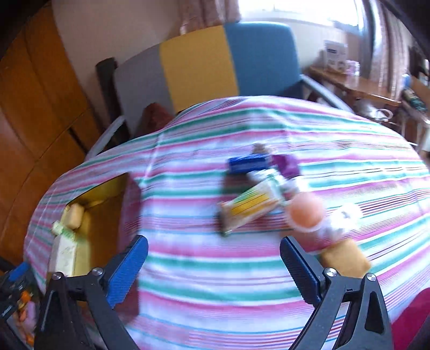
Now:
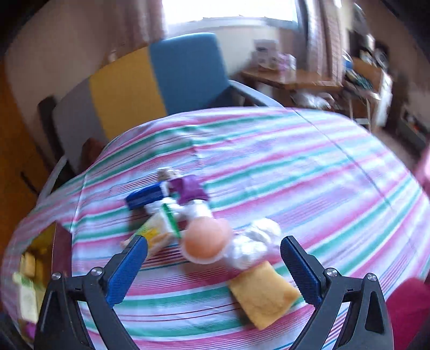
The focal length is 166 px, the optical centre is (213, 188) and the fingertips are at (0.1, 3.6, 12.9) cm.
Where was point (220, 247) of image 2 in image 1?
[320, 219]
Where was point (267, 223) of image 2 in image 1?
[353, 207]
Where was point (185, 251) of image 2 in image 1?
[291, 219]
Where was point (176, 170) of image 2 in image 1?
[273, 147]
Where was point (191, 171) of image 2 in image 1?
[284, 151]
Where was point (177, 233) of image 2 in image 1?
[283, 202]
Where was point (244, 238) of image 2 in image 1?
[339, 216]
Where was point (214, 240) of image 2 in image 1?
[316, 213]
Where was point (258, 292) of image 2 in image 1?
[345, 261]
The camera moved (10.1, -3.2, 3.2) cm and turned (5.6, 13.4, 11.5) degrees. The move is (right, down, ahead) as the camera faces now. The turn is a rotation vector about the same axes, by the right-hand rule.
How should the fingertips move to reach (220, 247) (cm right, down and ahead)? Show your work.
Match in image 1: (320, 219)
Lens distortion: too large to triangulate
Estimated depth ≈ 19.3 cm
Right of the camera ≈ 0.8 cm
Down from the camera ≈ 7.2 cm
Offset = (right, down, depth) - fingertips = (0.8, 7.2, 19.3) - (0.1, 3.6, 12.9) = (0.7, 3.6, 6.4) cm
Would the fingertips close on that exact spot? no
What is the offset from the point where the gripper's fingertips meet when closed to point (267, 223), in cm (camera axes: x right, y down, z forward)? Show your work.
Match in image 1: (353, 207)
Lens distortion: too large to triangulate
Estimated depth ≈ 19.1 cm
Right of the camera ≈ 6.5 cm
Down from the camera ≈ 4.3 cm
Offset = (right, down, depth) - fingertips = (6.5, 4.3, 19.1) - (0.1, 3.6, 12.9) = (6.4, 0.7, 6.2) cm
Would the fingertips close on that exact spot? no
